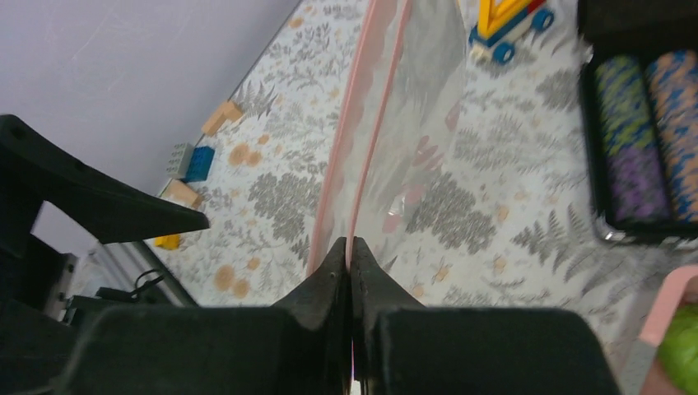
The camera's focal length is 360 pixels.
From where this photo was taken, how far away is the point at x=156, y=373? Maybe 30 mm.
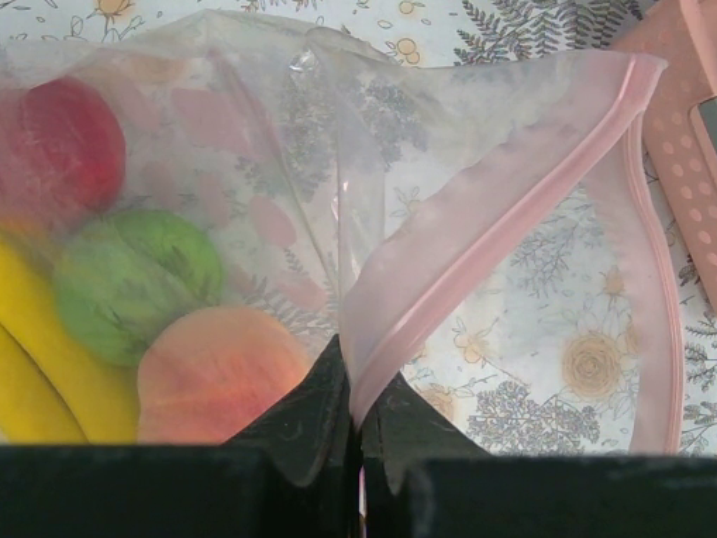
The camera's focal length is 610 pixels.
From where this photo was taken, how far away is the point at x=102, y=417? Maybe 272 mm.
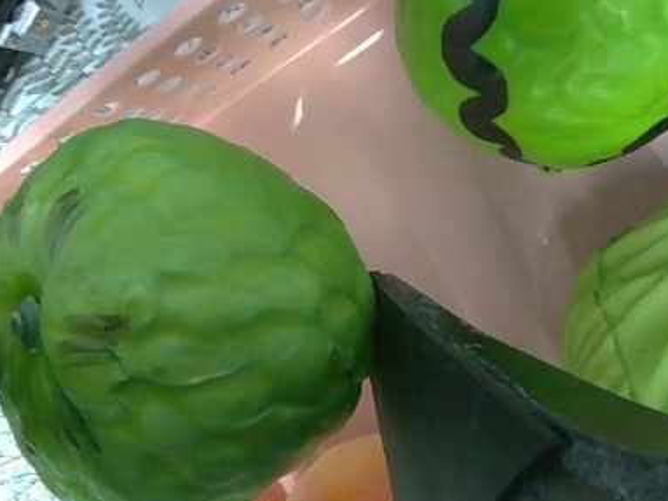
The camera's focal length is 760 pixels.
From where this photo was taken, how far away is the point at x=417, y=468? Maybe 121 mm.
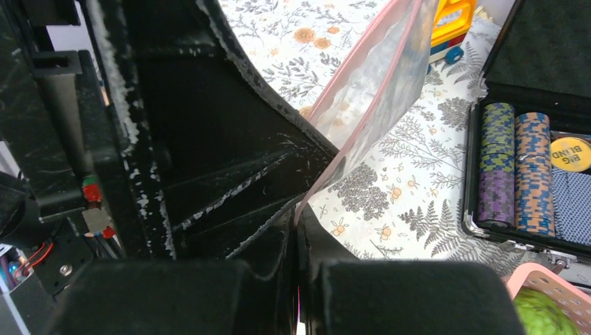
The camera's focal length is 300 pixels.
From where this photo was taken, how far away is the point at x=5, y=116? Maybe 69 mm.
